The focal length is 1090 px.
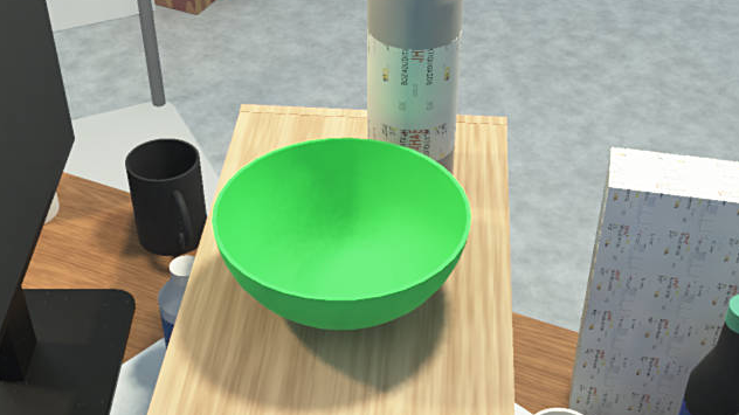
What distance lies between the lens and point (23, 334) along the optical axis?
1.100m

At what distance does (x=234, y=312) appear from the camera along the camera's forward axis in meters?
0.837

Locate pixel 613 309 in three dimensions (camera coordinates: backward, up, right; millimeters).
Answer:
(-972, -91, 219)

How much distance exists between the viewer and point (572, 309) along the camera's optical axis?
253.0 centimetres

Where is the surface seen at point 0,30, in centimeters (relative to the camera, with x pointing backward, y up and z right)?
(-100.8, 16.0, -33.4)

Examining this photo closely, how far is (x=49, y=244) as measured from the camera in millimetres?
1280

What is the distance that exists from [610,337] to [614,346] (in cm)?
1.2

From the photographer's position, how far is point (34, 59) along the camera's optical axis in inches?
43.59

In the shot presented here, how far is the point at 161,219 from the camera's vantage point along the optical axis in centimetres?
123.1

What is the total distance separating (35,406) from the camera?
3.523 feet

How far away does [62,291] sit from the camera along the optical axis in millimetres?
1202
